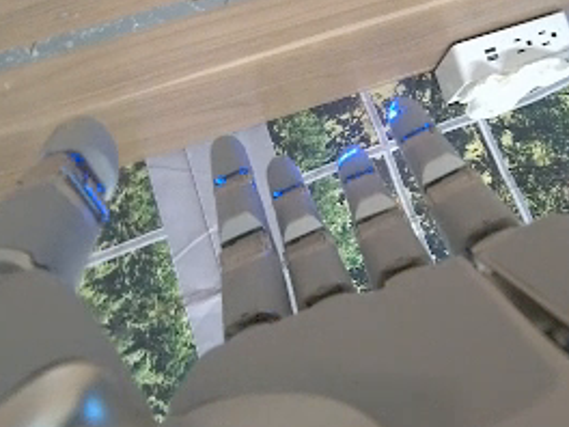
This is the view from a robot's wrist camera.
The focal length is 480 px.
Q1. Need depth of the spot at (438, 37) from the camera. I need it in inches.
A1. approximately 19.2 inches

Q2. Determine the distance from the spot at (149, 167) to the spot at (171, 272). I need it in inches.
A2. approximately 4.6 inches

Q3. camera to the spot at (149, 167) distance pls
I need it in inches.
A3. approximately 22.7 inches

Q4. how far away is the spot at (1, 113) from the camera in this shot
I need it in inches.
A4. approximately 14.9 inches

